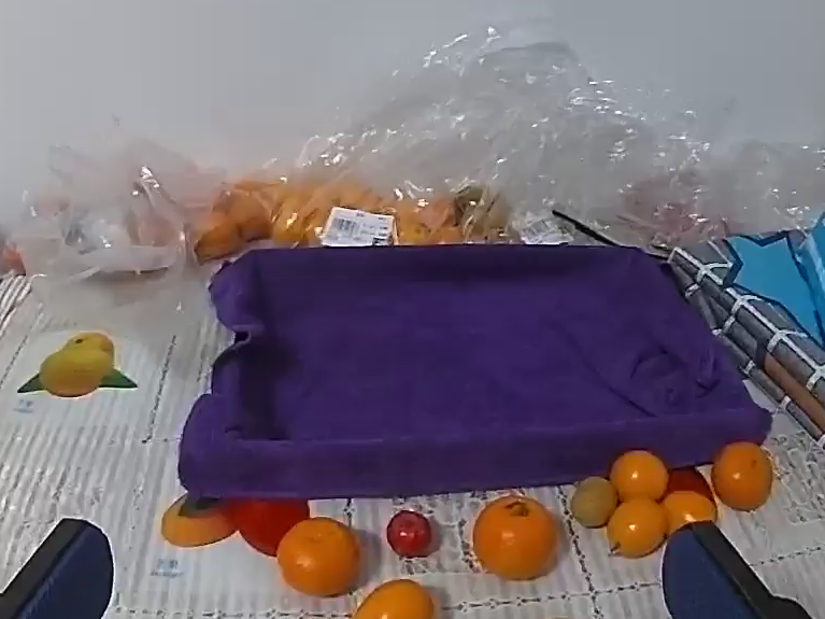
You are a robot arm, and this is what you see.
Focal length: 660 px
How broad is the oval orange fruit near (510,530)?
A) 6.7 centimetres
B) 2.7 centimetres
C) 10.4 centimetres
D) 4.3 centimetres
D

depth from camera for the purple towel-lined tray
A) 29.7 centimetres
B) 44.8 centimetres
B

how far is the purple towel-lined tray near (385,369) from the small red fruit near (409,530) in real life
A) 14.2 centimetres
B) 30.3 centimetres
A

